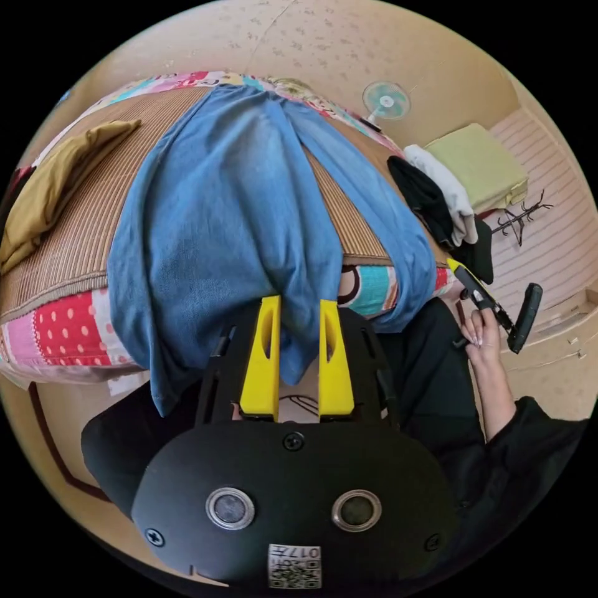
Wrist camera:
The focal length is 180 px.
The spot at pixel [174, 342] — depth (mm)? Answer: 105
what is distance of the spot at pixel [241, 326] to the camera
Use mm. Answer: 97
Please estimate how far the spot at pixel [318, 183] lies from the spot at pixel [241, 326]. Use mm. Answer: 228
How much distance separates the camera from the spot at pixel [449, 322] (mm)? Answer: 320
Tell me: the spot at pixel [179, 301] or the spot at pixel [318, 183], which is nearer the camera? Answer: spot at pixel [179, 301]
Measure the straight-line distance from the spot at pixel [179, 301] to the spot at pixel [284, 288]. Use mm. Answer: 81
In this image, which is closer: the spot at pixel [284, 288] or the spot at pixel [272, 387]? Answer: spot at pixel [272, 387]
